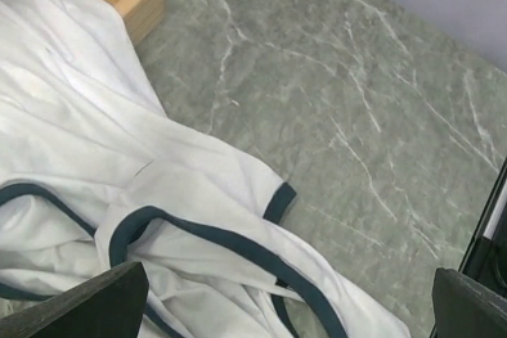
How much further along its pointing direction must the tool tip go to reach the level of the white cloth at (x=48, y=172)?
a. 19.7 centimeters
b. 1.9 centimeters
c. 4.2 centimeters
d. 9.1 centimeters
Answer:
a.
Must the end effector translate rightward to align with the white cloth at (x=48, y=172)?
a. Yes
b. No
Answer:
b.
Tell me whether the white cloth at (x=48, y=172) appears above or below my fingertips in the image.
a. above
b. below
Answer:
a.
